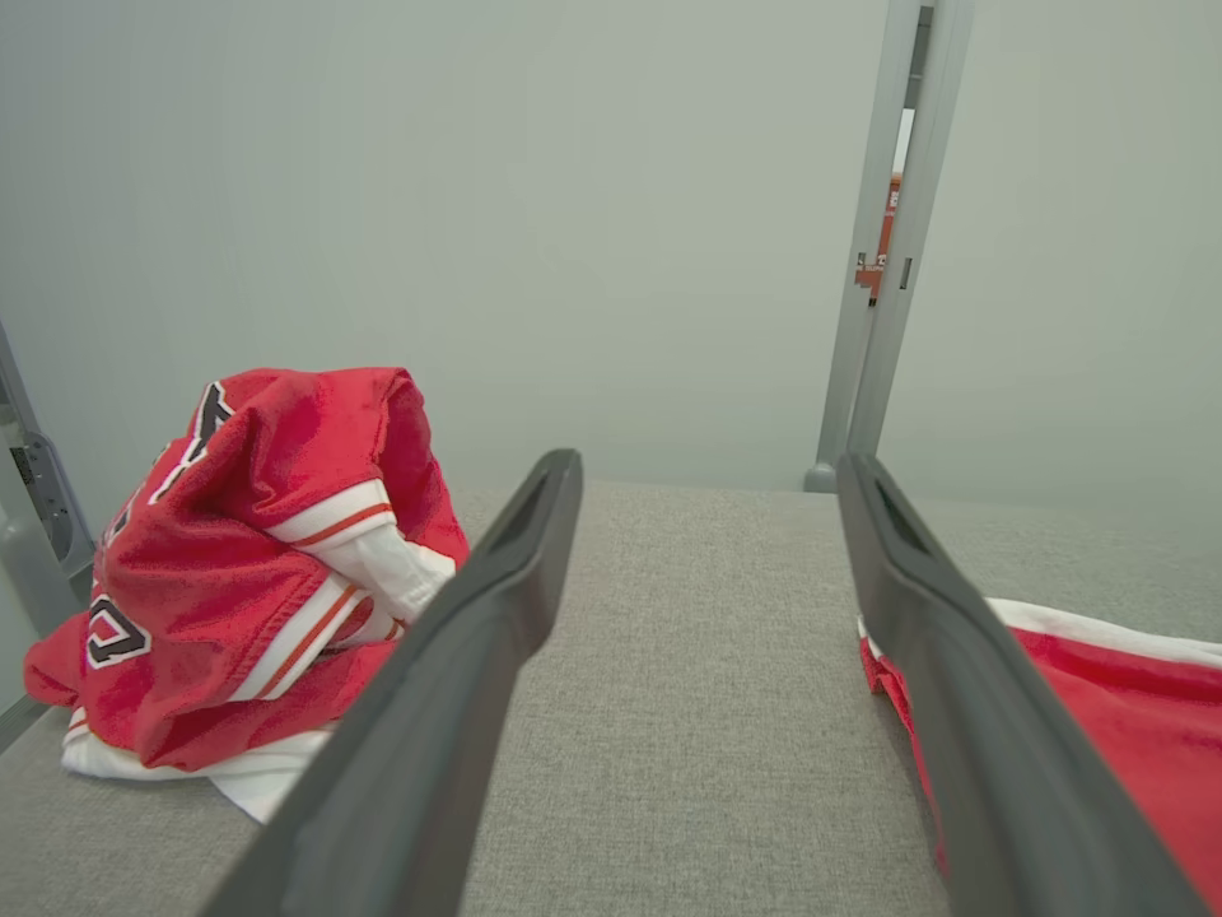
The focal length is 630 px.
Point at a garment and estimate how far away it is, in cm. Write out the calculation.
Position in the image: (285, 549)
Endpoints: (122, 776), (405, 373)
Size in pixels = sqrt((405 - 122)**2 + (776 - 373)**2) = 492 px
Actual size ~ 19.1 cm
Depth = focal length * actual size / size in pixels = 630 * 19.1 / 492 = 24.5 cm
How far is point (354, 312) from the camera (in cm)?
69.1
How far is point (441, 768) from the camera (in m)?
0.061
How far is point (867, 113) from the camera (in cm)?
62.2
